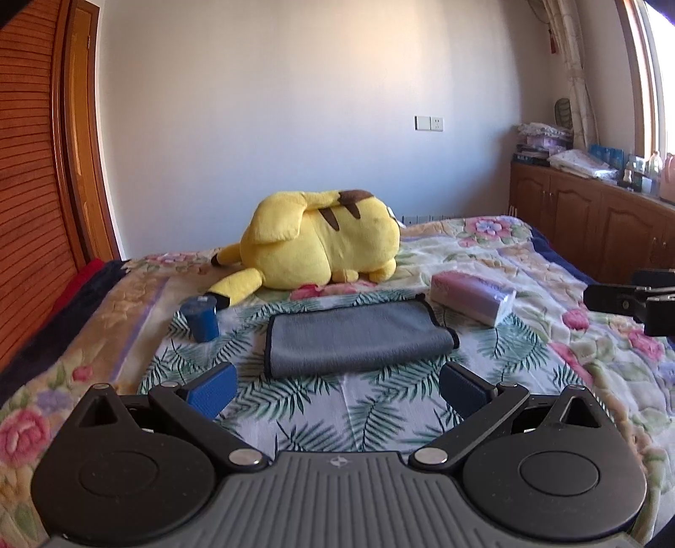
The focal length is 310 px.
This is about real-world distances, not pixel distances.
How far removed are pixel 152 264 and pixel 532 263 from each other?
3.784 feet

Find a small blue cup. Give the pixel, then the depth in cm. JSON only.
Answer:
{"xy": [201, 318], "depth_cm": 49.7}

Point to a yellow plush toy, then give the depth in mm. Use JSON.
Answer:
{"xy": [321, 245], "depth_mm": 717}

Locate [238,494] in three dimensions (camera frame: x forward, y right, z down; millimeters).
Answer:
(47, -19, 38)

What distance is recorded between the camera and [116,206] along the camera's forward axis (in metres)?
1.501

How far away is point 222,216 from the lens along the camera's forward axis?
1655 millimetres

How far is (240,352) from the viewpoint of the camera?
1.637 ft

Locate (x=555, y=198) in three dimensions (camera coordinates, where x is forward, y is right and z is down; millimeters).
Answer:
(1356, 1161, -509)

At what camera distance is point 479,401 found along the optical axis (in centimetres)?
9.9

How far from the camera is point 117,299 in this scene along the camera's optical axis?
0.634 meters

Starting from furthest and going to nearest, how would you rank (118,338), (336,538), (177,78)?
(177,78), (118,338), (336,538)

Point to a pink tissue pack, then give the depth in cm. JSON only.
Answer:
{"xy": [473, 297], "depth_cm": 54.0}

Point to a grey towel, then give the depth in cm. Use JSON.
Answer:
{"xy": [357, 337], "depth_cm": 50.5}

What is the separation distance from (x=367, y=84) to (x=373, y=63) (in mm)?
135

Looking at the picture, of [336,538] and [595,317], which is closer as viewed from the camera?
[336,538]

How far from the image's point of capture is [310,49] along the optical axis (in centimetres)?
129.6

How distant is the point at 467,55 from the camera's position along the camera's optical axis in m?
1.361

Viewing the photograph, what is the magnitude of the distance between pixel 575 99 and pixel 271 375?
2.050 metres

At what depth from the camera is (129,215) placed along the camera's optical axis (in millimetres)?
1547

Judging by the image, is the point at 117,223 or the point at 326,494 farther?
the point at 117,223

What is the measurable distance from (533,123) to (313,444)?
1.990 metres
